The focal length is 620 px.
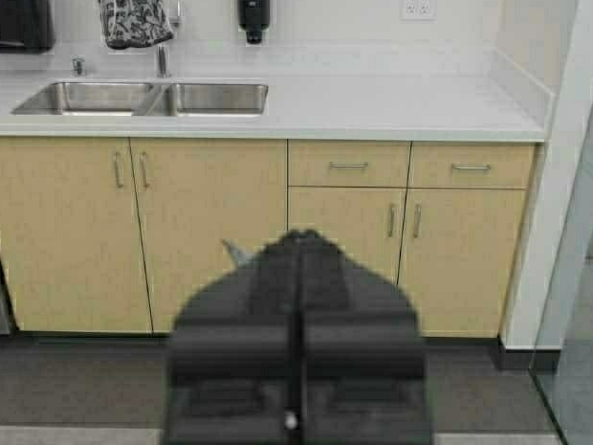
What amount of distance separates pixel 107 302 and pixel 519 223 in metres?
1.243

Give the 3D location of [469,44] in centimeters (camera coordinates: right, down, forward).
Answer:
(57.8, -59.8, 202.6)

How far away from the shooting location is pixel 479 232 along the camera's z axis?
1730mm

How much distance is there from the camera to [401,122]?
1.637 metres

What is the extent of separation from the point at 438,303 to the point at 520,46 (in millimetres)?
811

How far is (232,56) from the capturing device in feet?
6.755

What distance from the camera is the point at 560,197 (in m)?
1.626

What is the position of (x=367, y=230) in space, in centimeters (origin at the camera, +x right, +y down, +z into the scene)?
(20.2, 2.2, 174.2)

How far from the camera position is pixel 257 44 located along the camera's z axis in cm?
197.5

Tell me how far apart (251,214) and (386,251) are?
40.2cm

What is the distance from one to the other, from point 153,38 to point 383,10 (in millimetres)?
738

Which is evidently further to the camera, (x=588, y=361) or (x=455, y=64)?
(x=455, y=64)

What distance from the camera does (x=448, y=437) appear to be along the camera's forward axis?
1.669 m

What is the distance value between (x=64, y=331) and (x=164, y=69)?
35.18 inches

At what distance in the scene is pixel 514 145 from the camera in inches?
63.23

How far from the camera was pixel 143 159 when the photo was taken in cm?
166.6

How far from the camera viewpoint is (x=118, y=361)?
78.07 inches

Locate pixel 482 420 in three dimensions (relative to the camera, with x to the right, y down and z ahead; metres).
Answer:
(0.521, 0.556, 1.712)

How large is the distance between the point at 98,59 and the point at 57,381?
1.044m
